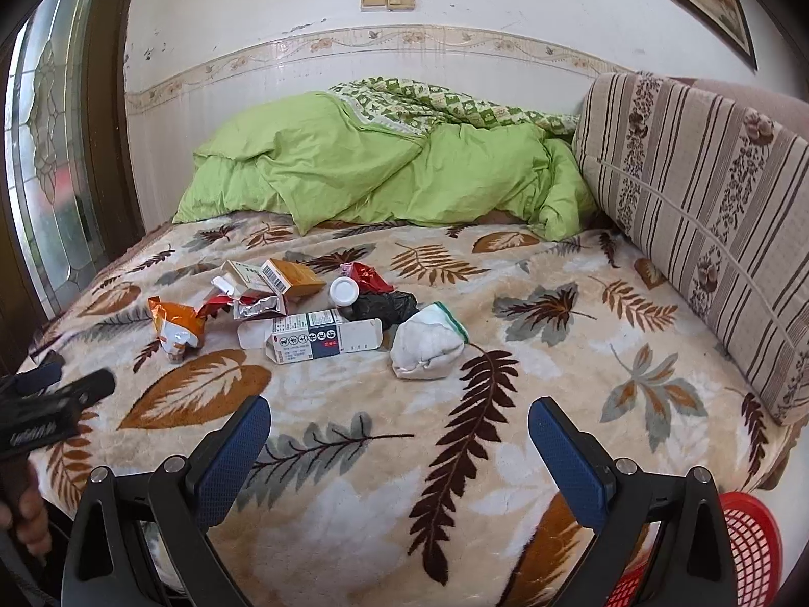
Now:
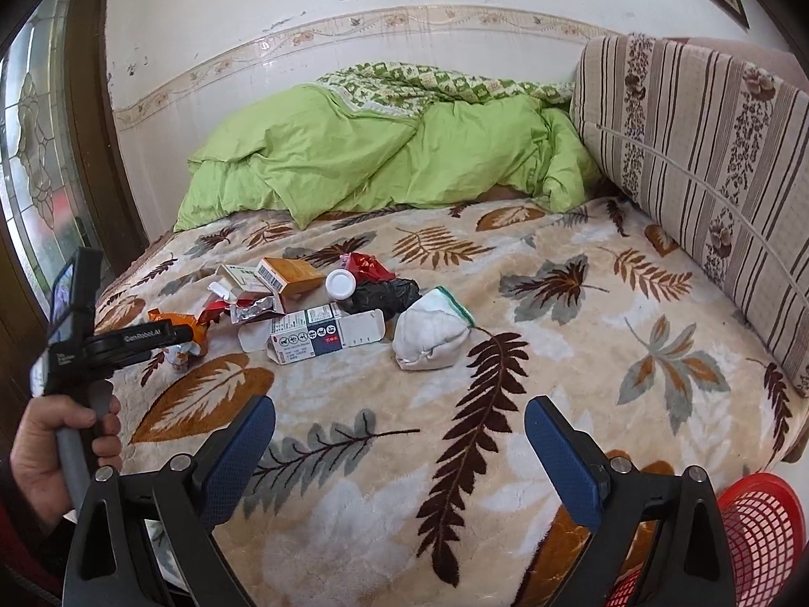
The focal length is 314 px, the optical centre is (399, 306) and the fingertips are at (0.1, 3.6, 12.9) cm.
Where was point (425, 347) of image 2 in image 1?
[423, 358]
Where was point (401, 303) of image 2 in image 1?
[398, 315]
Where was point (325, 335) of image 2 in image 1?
[324, 339]
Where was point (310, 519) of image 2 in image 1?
[304, 515]
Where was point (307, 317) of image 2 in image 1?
[308, 320]
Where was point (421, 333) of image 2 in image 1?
[420, 344]
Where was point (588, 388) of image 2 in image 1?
[573, 406]
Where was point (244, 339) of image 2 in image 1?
[242, 336]
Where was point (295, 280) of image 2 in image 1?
[297, 283]
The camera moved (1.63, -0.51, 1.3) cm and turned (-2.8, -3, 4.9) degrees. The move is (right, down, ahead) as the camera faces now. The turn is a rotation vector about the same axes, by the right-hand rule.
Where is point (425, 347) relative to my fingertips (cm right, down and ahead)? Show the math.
Same point in image 1: (423, 358)
Lens distortion: small
With the camera's turn undone = (423, 358) rotated by (2.8, 3, -4.9) degrees = (443, 340)
Shift in x = 443 − 425 = 18 px
Pixels from centre = 443 − 399 = 44 px
Depth = (focal length × move right − pixels from centre × move ahead) / shift = (314 × 1.63 − 44 × 1.3) / 18 = (511.82 − 57.2) / 18 = 454.62 / 18 = 25.3 cm
Right of the camera = (x − centre x) × depth / focal length = (425 − 399) × 25.3 / 314 = 2.1 cm
Down from the camera = (y − centre y) × depth / focal length = (347 − 306) × 25.3 / 314 = 3.3 cm
Offset = (right, down, depth) − fingertips = (2.1, 3.3, 25.3) − (0.1, 3.6, 12.9) = (2.0, -0.3, 12.4) cm
Between the fingers? no
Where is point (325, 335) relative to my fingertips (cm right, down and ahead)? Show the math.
Same point in image 1: (324, 339)
Lens distortion: small
With the camera's turn undone = (324, 339) rotated by (2.8, 3, -4.9) degrees = (344, 329)
Shift in x = 344 − 325 = 19 px
Pixels from centre = 344 − 399 = -55 px
Depth = (focal length × move right − pixels from centre × move ahead) / shift = (314 × 1.63 − (-55) × 1.3) / 19 = (511.82 − (-71.5)) / 19 = 583.32 / 19 = 30.7 cm
Right of the camera ≈ -7.4 cm
Down from the camera ≈ 2.9 cm
Offset = (right, down, depth) − fingertips = (-7.4, 2.9, 30.7) − (0.1, 3.6, 12.9) = (-7.5, -0.7, 17.8) cm
Between the fingers? no
